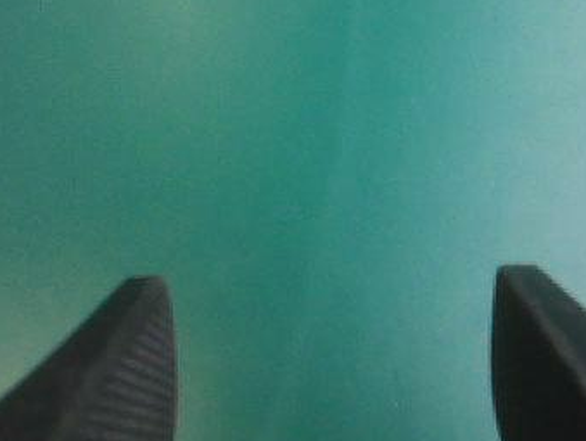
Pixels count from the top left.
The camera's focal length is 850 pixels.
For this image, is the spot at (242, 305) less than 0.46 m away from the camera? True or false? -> true
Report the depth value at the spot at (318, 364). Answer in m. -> approximately 0.29 m
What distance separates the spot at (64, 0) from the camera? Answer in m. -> approximately 0.35 m
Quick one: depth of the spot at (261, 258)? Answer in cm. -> approximately 31 cm
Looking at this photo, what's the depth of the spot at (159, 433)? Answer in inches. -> approximately 5 in
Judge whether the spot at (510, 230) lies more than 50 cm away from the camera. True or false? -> false
